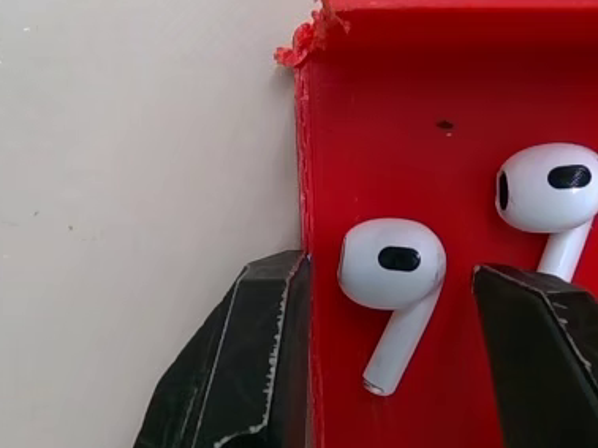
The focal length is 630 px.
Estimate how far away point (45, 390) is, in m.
0.11
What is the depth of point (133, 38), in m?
0.10
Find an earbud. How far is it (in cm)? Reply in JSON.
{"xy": [391, 257], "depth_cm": 9.8}
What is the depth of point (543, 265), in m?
0.11
